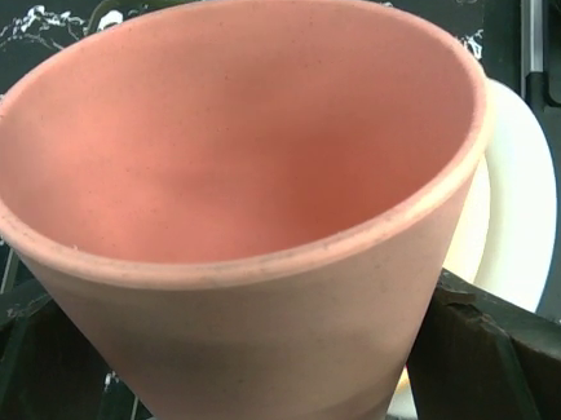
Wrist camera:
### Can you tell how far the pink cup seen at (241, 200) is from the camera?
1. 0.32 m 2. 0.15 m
2

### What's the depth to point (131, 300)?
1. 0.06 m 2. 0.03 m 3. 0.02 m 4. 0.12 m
1

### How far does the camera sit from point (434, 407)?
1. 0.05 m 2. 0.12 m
2

